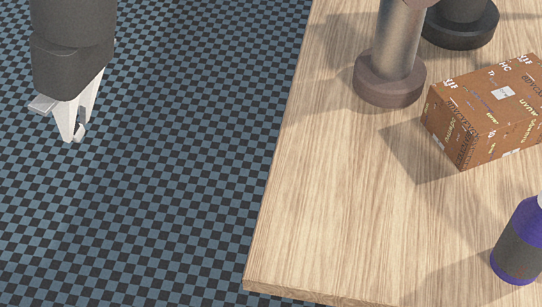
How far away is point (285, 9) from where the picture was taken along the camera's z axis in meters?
1.912

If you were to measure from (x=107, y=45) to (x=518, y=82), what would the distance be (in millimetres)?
489

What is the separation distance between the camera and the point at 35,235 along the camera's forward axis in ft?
4.508

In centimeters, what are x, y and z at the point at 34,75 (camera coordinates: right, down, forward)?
(-21.0, -7.0, 51.4)

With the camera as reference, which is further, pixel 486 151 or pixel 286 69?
pixel 286 69

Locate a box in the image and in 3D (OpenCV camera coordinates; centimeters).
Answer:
[487,112], at (25.6, -4.9, 68.3)

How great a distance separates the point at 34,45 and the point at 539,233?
1.590 ft

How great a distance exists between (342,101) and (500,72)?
203mm

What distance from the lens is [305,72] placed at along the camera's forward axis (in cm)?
82.6

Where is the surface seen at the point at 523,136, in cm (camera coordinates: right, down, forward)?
(30.9, -2.1, 70.6)

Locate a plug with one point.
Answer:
(78,132)

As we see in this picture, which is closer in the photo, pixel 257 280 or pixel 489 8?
pixel 257 280

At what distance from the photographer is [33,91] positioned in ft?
5.514

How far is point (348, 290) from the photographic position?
613 millimetres

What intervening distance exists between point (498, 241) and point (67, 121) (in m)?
0.462

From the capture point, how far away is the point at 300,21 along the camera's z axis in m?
1.873

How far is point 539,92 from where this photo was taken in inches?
27.68

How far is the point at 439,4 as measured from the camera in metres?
0.846
